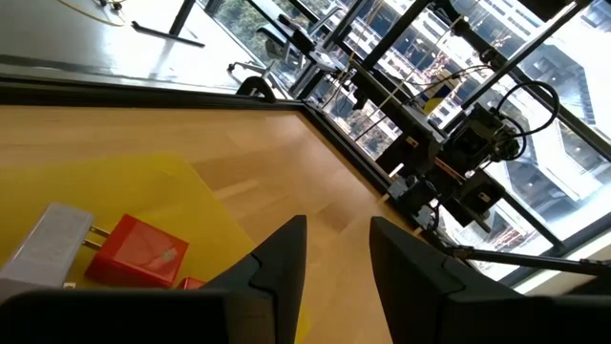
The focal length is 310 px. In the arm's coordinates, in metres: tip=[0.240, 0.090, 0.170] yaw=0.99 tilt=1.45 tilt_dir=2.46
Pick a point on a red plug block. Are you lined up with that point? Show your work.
Red plug block: pixel (138, 257)
Spot straight below the gripper: below the picture
Gap right in the picture ≈ -0.047 m
Gap up in the picture ≈ 0.079 m
Picture right, in the arm's axes = (cos(yaw), sin(yaw)) = (cos(0.99), sin(0.99)) = (0.549, 0.836)
Picture up, in the arm's axes = (-sin(yaw), cos(yaw)) = (-0.836, 0.549)
Move = gap right × picture right + gap up × picture up = -0.047 × (0.549, 0.836) + 0.079 × (-0.836, 0.549) = (-0.092, 0.004) m
Target = tip + move = (0.240, 0.090) + (-0.092, 0.004) = (0.148, 0.094) m
Distance to move = √((-0.092)² + 0.004²) = 0.092 m
Lined up (within 0.02 m)? 0.092 ≥ 0.02, so no
